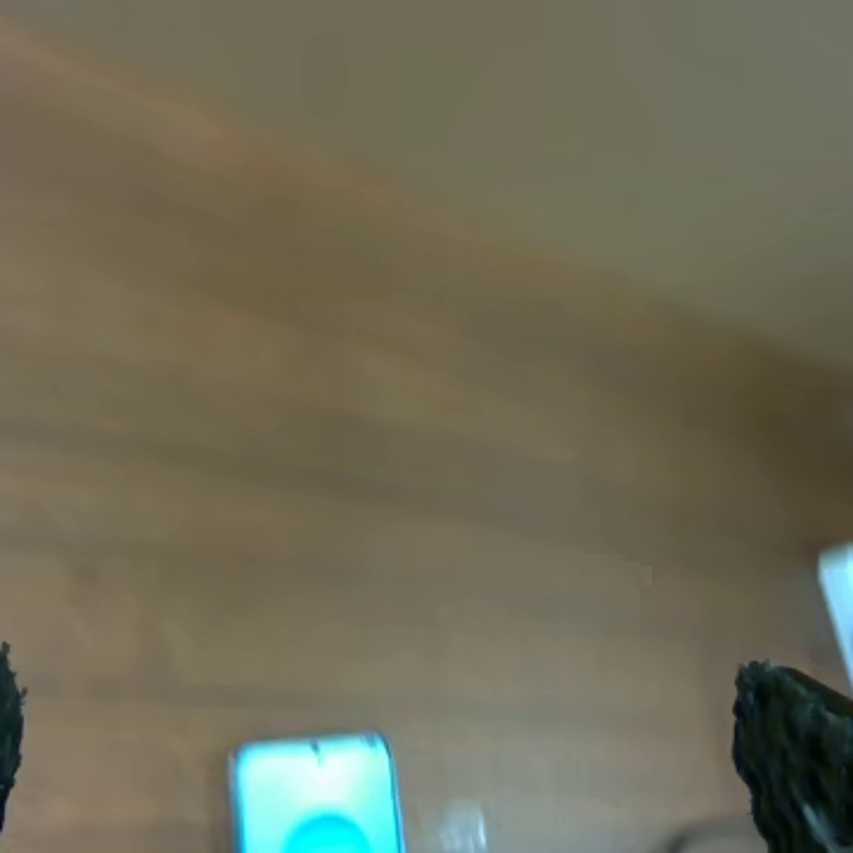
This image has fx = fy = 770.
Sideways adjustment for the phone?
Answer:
left: 1.2 inches
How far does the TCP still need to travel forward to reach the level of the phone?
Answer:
5.4 inches
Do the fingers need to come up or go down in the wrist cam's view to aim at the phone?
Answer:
down
